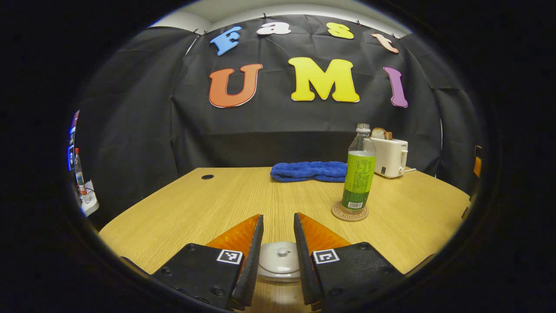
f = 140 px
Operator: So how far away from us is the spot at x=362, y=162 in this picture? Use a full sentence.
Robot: The photo places the spot at x=362, y=162 at a depth of 21cm.
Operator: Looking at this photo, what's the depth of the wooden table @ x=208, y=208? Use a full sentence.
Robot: The wooden table @ x=208, y=208 lies at roughly 29cm from the camera.
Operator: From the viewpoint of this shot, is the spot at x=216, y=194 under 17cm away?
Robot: No
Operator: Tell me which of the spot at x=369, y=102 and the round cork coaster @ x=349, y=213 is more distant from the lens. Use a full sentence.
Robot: Seen from the camera, of the spot at x=369, y=102 and the round cork coaster @ x=349, y=213 the further one is the spot at x=369, y=102.
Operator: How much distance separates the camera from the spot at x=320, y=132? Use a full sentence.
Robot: The spot at x=320, y=132 has a depth from the camera of 59cm.
